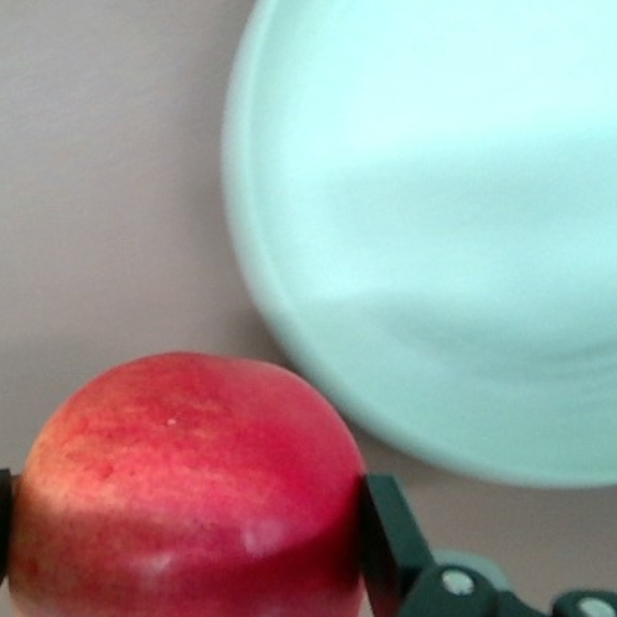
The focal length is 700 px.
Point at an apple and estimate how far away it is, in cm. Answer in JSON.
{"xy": [183, 528], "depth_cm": 12.9}
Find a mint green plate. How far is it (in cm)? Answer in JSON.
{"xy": [517, 119], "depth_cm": 24.1}
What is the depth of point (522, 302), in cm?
24.9
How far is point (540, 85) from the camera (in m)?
0.238
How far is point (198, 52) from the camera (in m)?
0.251
